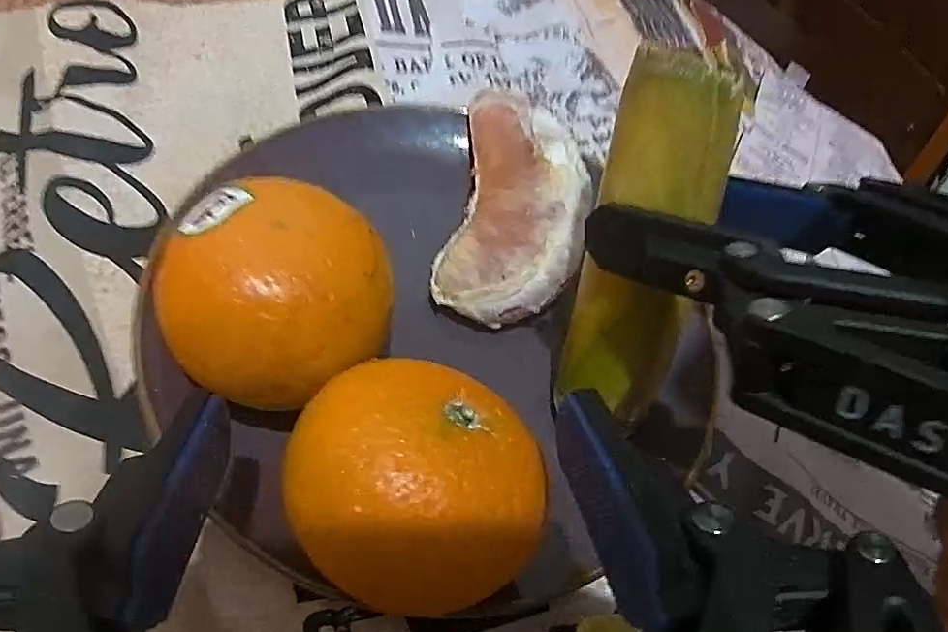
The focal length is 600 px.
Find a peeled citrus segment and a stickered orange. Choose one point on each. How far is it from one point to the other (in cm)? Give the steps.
Peeled citrus segment: pixel (515, 230), depth ≈ 20.5 cm
Stickered orange: pixel (273, 290), depth ≈ 14.3 cm
Offset across the image ≈ 7.3 cm
Depth offset = 20.5 - 14.3 = 6.2 cm
Straight-line distance = √(offset across the image² + depth offset²) = √(7.3² + 6.2²) = 9.6 cm
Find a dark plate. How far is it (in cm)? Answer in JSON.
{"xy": [355, 154], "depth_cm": 23.5}
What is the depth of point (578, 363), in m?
0.17
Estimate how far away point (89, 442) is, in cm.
16.0
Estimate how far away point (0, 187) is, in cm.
22.0
